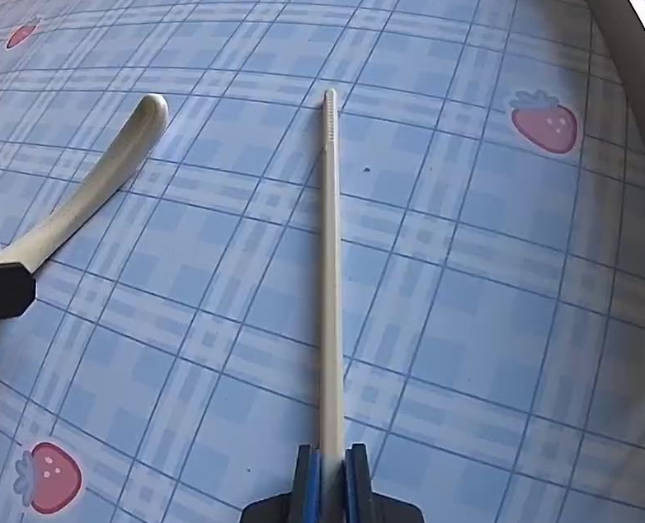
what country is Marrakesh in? Morocco
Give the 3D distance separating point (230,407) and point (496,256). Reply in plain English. Point (496,256) lies at a distance from point (230,407) of about 9.1 cm.
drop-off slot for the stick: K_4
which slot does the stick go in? The stick goes in slot K_4.
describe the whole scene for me A gripper at the bottom edge has a thin off-white stick between its black and blue jaws, pointing away from the camera. Below it is a light blue checked cloth printed with strawberries. A curved off-white piece with a black end comes in from the left, and part of a grey object shows at the top right.
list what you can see A thin off-white stick, black and blue gripper jaws, a curved off-white piece with a black end, a blue checked cloth with strawberries, and part of a grey object in the corner.
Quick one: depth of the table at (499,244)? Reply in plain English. Measured from the camera, the table at (499,244) is 14.9 cm away.
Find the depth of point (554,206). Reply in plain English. The distance between the lens and point (554,206) is 15.1 cm.
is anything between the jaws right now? Yes, a thin off-white stick is between them.
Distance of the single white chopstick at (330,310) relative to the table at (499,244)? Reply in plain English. The real-world distance between the table at (499,244) and the single white chopstick at (330,310) is approximately 5.5 cm.
